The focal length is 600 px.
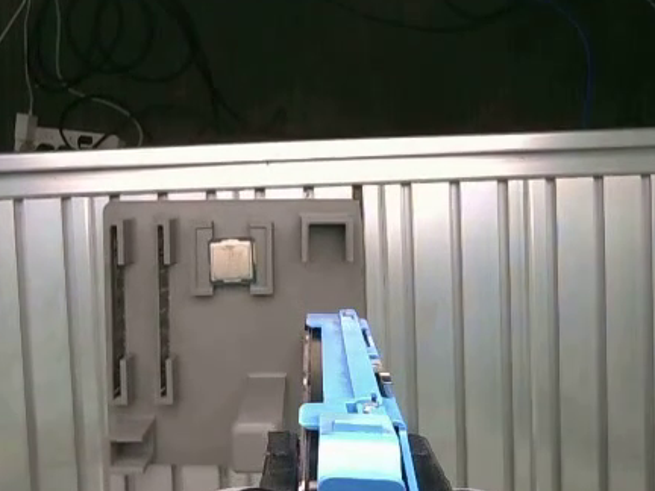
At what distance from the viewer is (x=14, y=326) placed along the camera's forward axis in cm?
48.6

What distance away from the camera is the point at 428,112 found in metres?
1.32

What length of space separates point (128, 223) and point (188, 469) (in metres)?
0.21

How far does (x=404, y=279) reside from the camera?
0.50 meters

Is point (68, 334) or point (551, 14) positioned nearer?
point (68, 334)

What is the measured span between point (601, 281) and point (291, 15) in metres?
1.00

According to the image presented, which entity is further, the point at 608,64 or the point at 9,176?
the point at 608,64

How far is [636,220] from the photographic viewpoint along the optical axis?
50.1 centimetres

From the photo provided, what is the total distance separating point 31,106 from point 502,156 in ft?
3.75

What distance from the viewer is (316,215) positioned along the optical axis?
1.541 feet

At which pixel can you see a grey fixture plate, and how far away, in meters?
[169, 312], 0.481 meters

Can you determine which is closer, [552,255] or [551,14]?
[552,255]

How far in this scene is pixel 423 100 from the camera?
52.09 inches

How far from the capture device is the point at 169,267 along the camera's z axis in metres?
0.48

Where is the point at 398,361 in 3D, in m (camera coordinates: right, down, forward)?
(0.058, 0.096, 0.500)

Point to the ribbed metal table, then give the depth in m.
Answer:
[584,312], 0.504 m

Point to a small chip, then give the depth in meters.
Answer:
(229, 261), 0.471 meters

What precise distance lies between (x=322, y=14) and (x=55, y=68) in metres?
0.60

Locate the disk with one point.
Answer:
[343,381]

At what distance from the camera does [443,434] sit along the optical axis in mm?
505

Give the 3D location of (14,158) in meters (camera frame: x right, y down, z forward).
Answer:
(-0.255, -0.071, 0.477)
